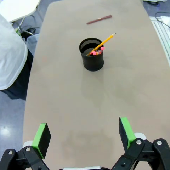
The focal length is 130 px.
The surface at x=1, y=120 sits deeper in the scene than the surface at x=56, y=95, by 103.6cm.
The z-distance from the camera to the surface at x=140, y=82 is 45.1cm.
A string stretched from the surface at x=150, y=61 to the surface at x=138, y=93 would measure 15.4cm.
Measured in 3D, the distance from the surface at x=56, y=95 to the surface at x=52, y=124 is 11.1cm.
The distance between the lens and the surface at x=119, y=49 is 51.8cm.
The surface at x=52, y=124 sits 43.9cm from the camera.
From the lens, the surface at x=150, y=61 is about 47.7cm away.
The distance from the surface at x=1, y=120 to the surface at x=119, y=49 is 179.4cm.
